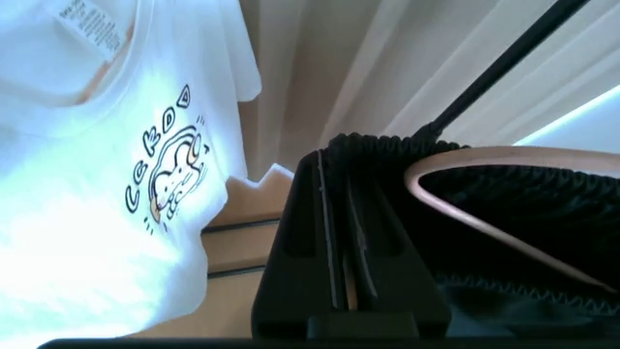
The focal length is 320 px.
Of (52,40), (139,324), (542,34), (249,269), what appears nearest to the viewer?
(52,40)

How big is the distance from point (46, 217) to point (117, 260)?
13.9 centimetres

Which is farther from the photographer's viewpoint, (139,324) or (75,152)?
(139,324)

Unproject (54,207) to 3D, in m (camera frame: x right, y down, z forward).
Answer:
(-0.195, 0.026, 0.241)

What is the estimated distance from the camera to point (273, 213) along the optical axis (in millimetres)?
1255

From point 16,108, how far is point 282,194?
1102 millimetres

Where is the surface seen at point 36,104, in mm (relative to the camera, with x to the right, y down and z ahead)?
(-175, -45, 202)

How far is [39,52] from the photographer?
19.4 cm

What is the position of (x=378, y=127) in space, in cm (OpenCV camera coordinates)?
(22.6, -15.1, 101.4)

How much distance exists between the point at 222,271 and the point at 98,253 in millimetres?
872

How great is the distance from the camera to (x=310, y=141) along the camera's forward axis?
1060 mm

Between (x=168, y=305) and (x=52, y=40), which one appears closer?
(x=52, y=40)

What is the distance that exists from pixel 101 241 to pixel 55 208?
8.5 centimetres

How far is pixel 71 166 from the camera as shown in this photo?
247 millimetres

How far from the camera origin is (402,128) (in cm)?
102.5

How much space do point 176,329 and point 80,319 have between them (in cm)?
85.2

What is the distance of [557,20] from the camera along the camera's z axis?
28.1 cm

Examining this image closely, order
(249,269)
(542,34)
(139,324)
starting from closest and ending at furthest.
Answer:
1. (542,34)
2. (139,324)
3. (249,269)

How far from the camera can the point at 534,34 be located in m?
0.30

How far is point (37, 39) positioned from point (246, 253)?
106.2 centimetres

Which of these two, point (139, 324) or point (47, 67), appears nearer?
point (47, 67)

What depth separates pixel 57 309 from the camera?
276mm

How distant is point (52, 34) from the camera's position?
0.20 meters
